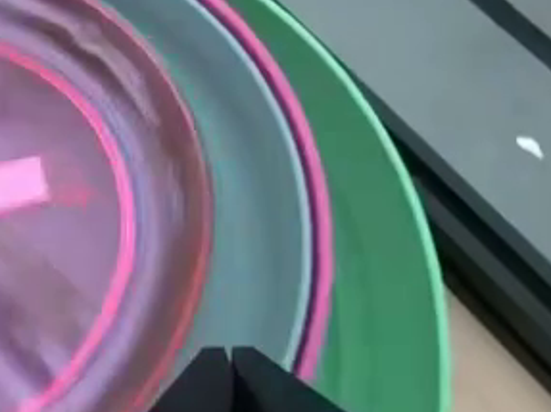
[request] Given 300 mm, is the point at x=279, y=361 nearer the camera than that? Answer yes or no.
[reply] yes
[request] Does this frame include the pale blue plate? Answer yes or no.
[reply] yes
[request] Please report the distance between the lens and the point at x=27, y=135. Answer in millimeters. Reply in plain English.
[reply] The point at x=27, y=135 sits about 159 mm away.
